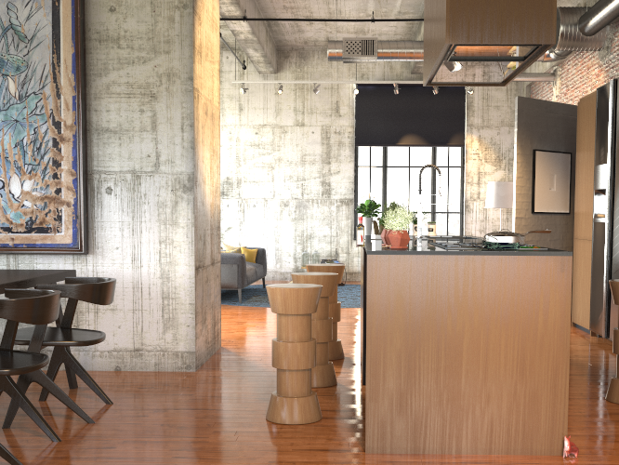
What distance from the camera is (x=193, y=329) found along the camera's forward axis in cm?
773

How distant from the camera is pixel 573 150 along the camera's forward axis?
12.1 metres

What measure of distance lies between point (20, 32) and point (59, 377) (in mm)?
3157

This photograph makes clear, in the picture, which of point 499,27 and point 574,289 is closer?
point 499,27

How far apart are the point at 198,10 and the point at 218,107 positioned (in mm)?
1377

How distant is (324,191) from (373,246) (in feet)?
43.5

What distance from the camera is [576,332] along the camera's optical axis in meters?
10.4

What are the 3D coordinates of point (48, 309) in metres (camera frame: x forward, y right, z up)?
(4.94, -1.55, -0.46)

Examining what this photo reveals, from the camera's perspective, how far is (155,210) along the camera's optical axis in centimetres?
773

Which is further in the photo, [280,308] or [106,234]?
[106,234]

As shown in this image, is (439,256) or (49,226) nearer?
(439,256)

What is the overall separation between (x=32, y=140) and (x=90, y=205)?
0.78 m

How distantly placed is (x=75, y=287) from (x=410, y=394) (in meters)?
2.44

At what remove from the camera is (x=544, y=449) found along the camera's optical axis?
4.98 meters

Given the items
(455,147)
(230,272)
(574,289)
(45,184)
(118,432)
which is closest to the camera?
(118,432)

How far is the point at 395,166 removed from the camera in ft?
61.8

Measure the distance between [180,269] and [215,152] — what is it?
1.66 m

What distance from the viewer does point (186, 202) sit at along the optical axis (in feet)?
25.3

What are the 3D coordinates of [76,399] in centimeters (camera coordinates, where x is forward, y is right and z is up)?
(656, -185, -133)

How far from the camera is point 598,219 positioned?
9.68 meters

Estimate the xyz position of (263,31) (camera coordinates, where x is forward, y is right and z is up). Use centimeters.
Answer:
(1618, -88, 387)

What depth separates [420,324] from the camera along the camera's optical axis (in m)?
5.00

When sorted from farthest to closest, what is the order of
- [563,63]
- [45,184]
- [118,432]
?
[563,63]
[45,184]
[118,432]
